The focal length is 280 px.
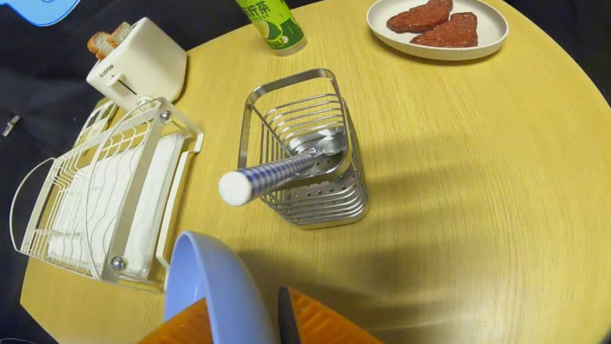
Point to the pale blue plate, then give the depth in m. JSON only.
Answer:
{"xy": [225, 324], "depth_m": 0.083}

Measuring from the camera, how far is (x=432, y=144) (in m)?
0.246

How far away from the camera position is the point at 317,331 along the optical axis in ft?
0.314

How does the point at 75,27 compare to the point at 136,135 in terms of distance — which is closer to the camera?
the point at 136,135

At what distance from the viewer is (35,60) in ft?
1.637

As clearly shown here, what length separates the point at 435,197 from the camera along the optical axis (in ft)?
0.717

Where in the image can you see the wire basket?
(316, 159)

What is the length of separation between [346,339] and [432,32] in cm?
38.2

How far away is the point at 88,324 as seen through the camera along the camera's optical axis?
26.0cm

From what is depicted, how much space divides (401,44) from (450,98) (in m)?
0.101

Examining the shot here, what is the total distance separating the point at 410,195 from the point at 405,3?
14.44 inches

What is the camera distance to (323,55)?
0.381 metres

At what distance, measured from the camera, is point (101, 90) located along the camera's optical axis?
37.9 centimetres

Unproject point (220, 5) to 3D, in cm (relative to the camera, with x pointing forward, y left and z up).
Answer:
(52.9, 17.7, 44.5)

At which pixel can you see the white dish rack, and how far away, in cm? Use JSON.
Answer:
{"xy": [112, 202], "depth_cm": 36.4}

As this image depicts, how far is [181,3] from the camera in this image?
1.647ft

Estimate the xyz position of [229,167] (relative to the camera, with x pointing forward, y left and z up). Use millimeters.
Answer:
(329, 90, 7)

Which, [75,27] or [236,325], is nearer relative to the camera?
[236,325]

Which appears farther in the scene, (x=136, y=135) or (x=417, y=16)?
(x=136, y=135)

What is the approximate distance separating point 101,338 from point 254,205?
306 millimetres
